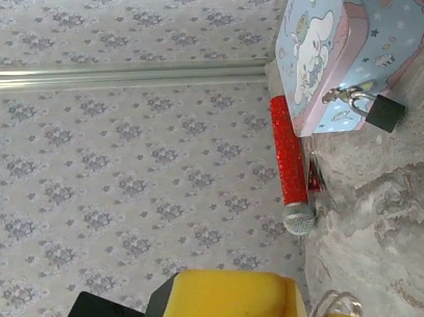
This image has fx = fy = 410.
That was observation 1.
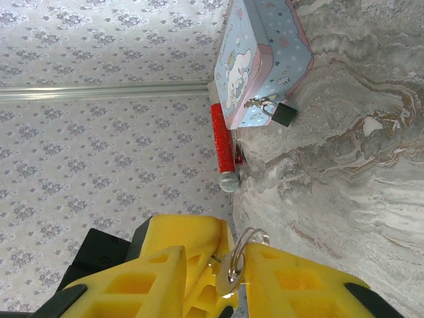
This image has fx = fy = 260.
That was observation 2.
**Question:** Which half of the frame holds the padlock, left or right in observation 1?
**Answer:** Right.

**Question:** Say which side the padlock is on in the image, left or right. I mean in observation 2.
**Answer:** Right.

